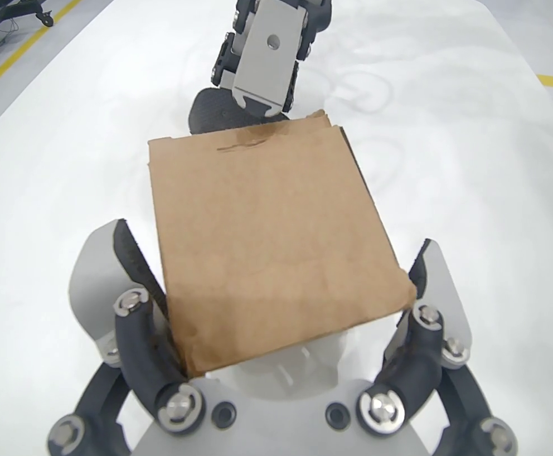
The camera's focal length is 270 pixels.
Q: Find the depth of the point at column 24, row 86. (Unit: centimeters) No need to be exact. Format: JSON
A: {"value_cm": 139}
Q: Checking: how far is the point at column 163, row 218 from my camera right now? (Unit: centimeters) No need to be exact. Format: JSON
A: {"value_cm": 10}
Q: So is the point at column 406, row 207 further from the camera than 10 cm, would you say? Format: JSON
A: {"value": true}
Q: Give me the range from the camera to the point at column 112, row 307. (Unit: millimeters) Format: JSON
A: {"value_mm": 80}
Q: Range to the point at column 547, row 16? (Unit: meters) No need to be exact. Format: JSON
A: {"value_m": 1.62}
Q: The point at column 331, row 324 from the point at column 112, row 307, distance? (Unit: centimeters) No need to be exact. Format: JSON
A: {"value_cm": 7}
